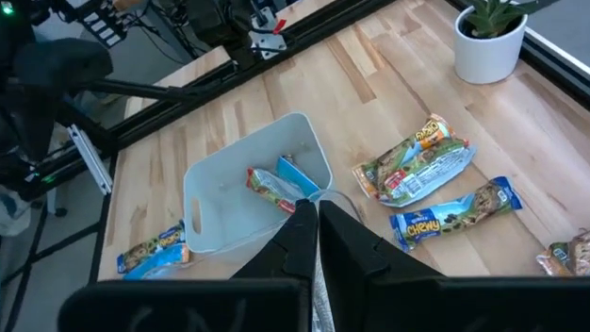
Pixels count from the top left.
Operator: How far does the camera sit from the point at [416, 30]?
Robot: 20.2 in.
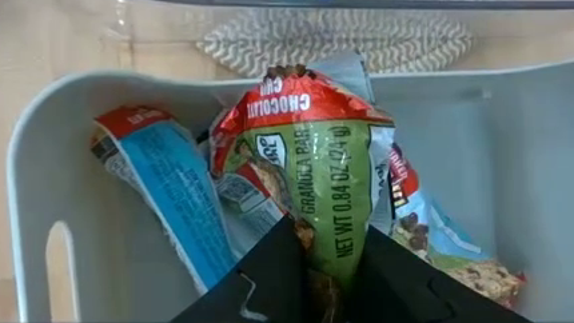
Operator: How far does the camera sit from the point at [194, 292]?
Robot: 7.1 in.
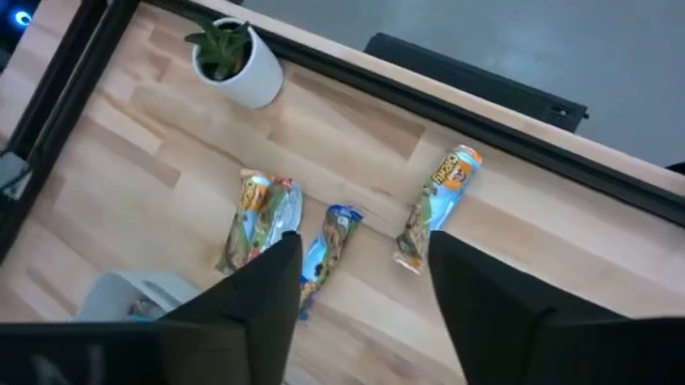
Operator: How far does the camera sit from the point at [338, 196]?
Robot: 15.1 in.
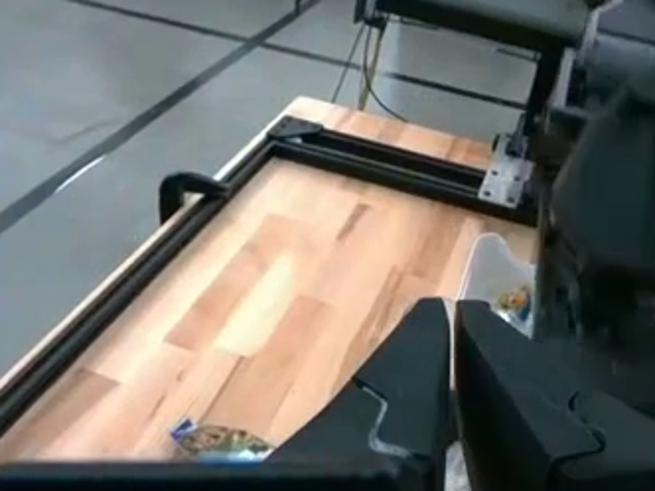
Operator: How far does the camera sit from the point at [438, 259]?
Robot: 28.3 in.
